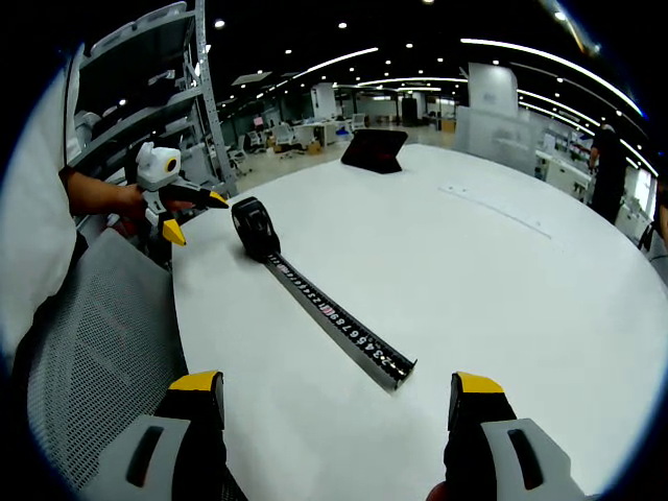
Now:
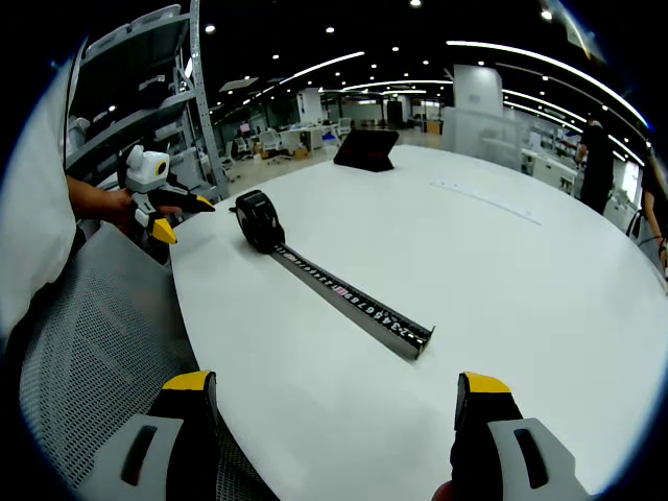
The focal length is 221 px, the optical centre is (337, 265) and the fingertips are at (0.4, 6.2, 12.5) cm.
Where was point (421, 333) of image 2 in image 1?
[403, 364]
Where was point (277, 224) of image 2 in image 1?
[272, 233]
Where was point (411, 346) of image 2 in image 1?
[391, 377]
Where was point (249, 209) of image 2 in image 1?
[243, 217]
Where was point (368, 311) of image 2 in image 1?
[352, 335]
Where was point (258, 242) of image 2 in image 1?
[251, 252]
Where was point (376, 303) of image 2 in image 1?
[361, 327]
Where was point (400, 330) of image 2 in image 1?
[382, 358]
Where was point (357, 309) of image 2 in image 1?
[341, 332]
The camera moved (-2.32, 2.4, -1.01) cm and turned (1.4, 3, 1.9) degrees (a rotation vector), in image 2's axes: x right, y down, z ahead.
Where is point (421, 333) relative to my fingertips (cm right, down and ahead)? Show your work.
Match in image 1: (403, 364)
Lens distortion: too large to triangulate
Estimated depth ~ 17.0 cm
Right of the camera ~ 7.0 cm
Down from the camera ~ 5.7 cm
Offset = (right, down, depth) - fingertips = (7.0, 5.7, 17.0) - (0.4, 6.2, 12.5) = (6.6, -0.5, 4.5) cm
Is that point where the fingertips would close? no
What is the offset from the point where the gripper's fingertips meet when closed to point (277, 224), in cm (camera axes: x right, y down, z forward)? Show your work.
Match in image 1: (272, 233)
Lens distortion: small
Without the rotation = (272, 233) rotated by (-1.4, -3, -1.9) degrees = (258, 240)
Shift in x = 258 - 277 = -19 px
Pixels from centre = 258 - 337 = -79 px
Depth = (focal length * move right - pixels from centre * move ahead) / shift = (221 * (-2.32) - (-79) * (-1.01)) / (-19) = (-512.72 - 79.79) / (-19) = -592.51 / (-19) = 31.2 cm
Right of the camera ~ -8.9 cm
Down from the camera ~ -6.0 cm
Offset = (right, down, depth) - fingertips = (-8.9, -6.0, 31.2) - (0.4, 6.2, 12.5) = (-9.3, -12.2, 18.7) cm
Is that point where the fingertips would close? no
